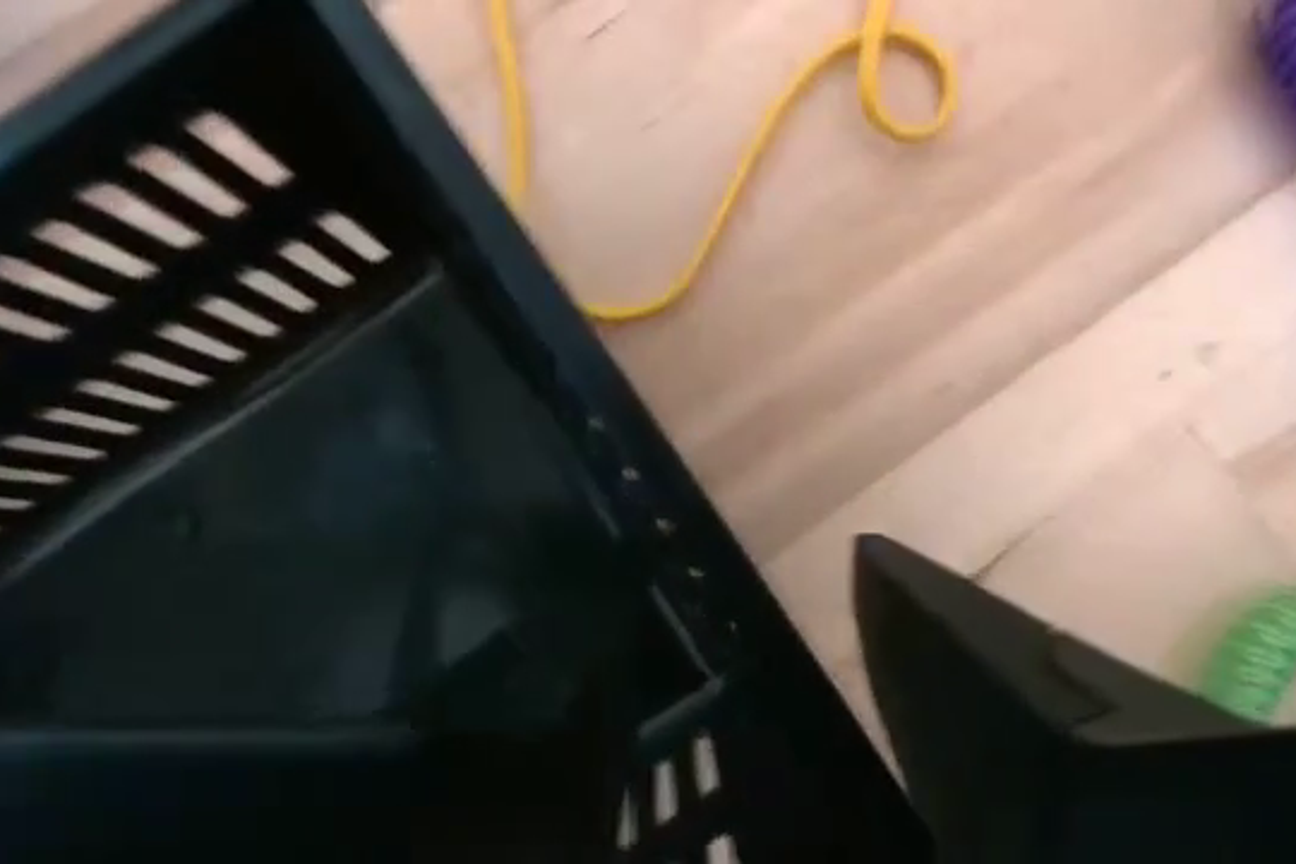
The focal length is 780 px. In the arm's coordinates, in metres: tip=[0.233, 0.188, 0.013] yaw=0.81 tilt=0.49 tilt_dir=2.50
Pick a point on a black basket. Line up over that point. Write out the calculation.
Black basket: at (308, 500)
Going straight down, the gripper lands at: (754, 570)
Offset right in the image ≈ -0.074 m
Offset up in the image ≈ 0.012 m
Image right, in the arm's axes = (cos(yaw), sin(yaw)) = (cos(0.81), sin(0.81)) = (0.689, 0.724)
Image up, in the arm's axes = (-sin(yaw), cos(yaw)) = (-0.724, 0.689)
Move = offset right * image right + offset up * image up = -0.074 * (0.689, 0.724) + 0.012 * (-0.724, 0.689) = (-0.060, -0.045) m
Target = tip + move = (0.233, 0.188) + (-0.060, -0.045) = (0.173, 0.143) m
Length of the move = sqrt((-0.060)^2 + (-0.045)^2) = 0.075 m
Already lined up (within 0.02 m)? 0.075 >= 0.02, so no
